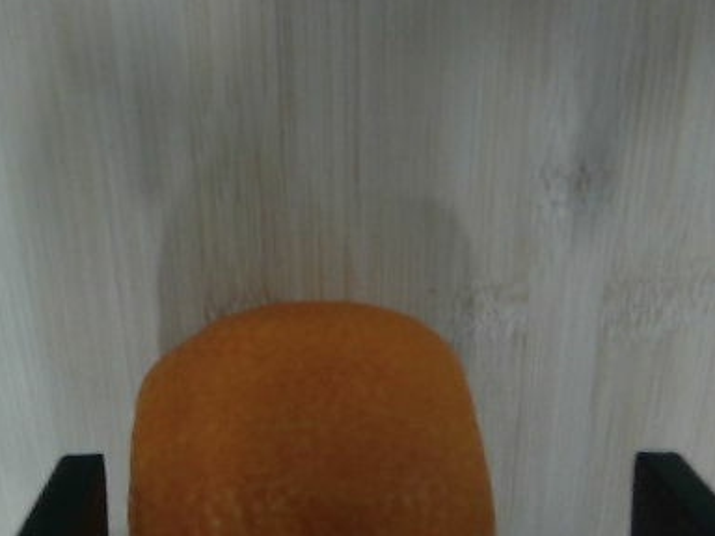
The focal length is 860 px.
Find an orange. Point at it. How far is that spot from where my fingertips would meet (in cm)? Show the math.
Where the fingertips would meet: pixel (362, 475), depth ≈ 16.0 cm
Orange: pixel (310, 475), depth ≈ 14.0 cm
Forward = object depth − fingertip depth = 14.0 − 16.0 = -2.0 cm
Right of the fingertips ≈ -1.0 cm
Down from the fingertips ≈ -0.7 cm
Distance = √(forward² + right² + down²) = √((-2.0)² + (-1.0)² + (-0.7)²) = 2.3 cm
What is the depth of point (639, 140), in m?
0.187
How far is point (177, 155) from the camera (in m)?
0.175
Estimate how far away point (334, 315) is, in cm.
17.1
